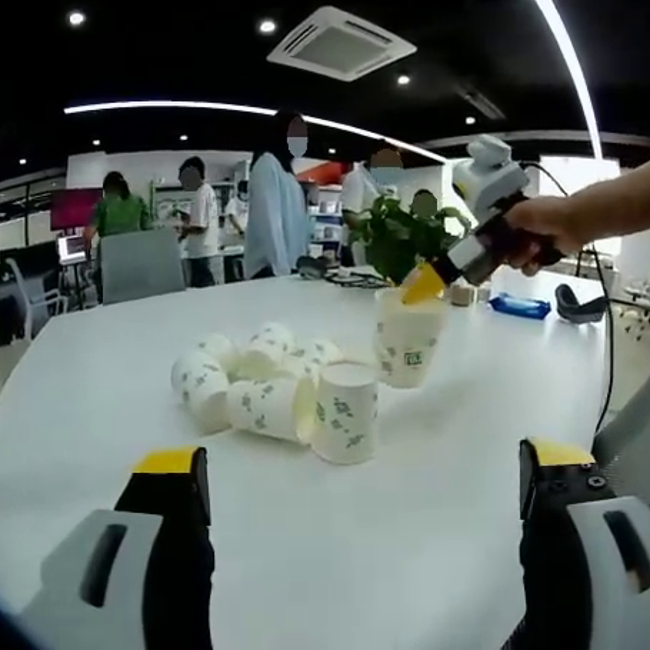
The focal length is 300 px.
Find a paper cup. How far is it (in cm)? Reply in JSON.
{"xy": [406, 336], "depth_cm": 27.5}
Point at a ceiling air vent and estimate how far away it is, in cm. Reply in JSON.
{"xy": [352, 53], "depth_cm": 195.0}
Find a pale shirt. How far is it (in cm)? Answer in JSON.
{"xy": [279, 220], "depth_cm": 140.4}
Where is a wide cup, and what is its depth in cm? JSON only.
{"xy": [276, 407], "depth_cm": 26.9}
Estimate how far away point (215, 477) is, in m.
0.23
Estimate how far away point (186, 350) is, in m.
0.49
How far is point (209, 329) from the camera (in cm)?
61.1
